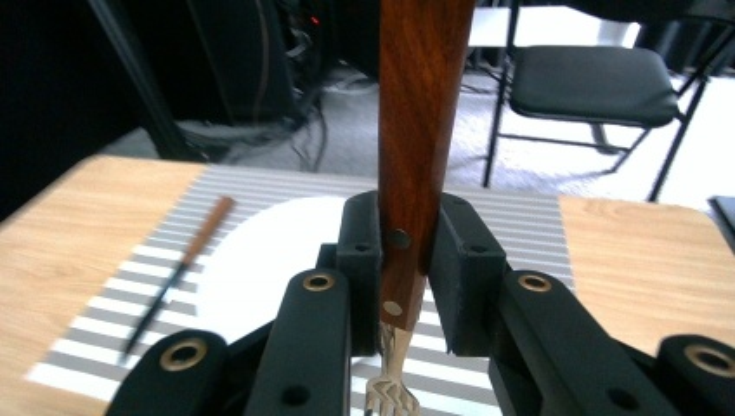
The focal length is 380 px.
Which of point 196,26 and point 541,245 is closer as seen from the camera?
point 541,245

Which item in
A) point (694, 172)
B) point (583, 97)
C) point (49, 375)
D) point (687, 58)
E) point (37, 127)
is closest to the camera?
point (49, 375)

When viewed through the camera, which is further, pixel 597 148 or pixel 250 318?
pixel 597 148

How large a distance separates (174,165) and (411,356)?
16.78 inches

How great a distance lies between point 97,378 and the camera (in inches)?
12.34

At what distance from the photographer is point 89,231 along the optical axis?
44.8cm

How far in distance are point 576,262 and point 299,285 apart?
35.6cm

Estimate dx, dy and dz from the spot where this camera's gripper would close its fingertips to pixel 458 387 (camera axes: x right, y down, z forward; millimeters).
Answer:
(60, 129, 171)

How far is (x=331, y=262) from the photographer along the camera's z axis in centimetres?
8.6

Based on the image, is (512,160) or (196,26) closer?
(196,26)

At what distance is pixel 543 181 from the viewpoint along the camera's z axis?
4.371 feet

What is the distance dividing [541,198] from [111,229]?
502 millimetres

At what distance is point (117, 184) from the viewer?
1.680ft

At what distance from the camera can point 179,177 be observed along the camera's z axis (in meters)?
0.510

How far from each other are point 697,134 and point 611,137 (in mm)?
354

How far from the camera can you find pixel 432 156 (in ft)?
0.263

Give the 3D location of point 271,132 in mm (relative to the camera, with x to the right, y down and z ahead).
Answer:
(-445, -350, 1756)

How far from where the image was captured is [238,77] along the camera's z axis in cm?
136.0

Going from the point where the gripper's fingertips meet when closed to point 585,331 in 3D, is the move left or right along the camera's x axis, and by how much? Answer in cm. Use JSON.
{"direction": "right", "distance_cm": 2.5}

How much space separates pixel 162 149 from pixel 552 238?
4.963 feet

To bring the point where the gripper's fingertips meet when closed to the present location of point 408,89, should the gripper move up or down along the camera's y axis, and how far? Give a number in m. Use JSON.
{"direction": "up", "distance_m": 0.030}

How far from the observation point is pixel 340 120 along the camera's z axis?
1793 mm

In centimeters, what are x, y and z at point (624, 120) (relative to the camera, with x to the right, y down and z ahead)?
(59.0, -19.9, 85.6)

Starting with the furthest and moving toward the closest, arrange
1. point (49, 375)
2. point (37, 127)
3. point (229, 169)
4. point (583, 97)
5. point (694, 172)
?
1. point (694, 172)
2. point (37, 127)
3. point (583, 97)
4. point (229, 169)
5. point (49, 375)

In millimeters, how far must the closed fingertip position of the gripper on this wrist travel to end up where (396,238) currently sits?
19

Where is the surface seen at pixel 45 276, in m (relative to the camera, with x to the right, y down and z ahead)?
(-0.345, 0.074, 0.402)

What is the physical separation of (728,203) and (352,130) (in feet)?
4.434
